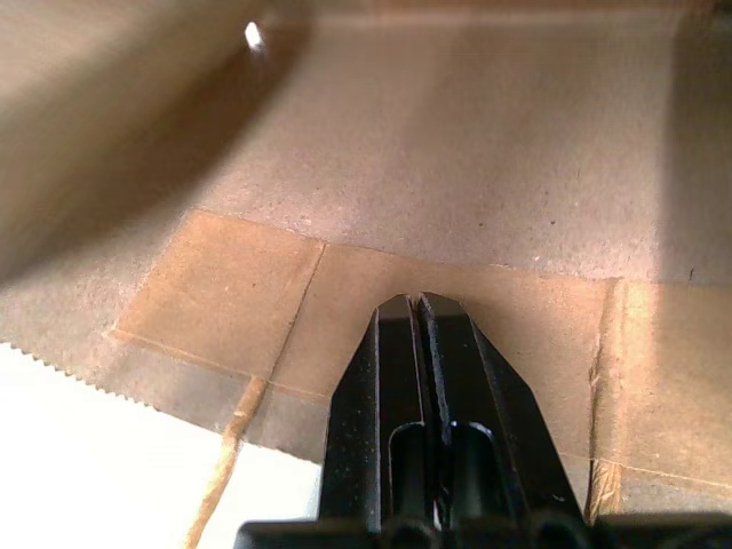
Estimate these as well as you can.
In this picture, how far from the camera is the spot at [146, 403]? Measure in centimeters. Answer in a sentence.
The distance from the camera to the spot at [146, 403] comes out to 10.3 cm.
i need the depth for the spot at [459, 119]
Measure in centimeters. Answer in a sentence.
The range from the camera to the spot at [459, 119] is 14.2 cm.
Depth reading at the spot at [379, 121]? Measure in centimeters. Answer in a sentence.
Along the camera's viewing axis, the spot at [379, 121] is 14.6 cm out.
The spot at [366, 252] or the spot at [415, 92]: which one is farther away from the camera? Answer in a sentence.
Of the spot at [366, 252] and the spot at [415, 92], the more distant from the viewpoint is the spot at [415, 92].
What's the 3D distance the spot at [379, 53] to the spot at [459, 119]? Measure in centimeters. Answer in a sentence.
The distance separating the spot at [379, 53] and the spot at [459, 119] is roughly 4.9 cm.
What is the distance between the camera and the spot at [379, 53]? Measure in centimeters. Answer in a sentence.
The spot at [379, 53] appears at a camera distance of 16.8 cm.
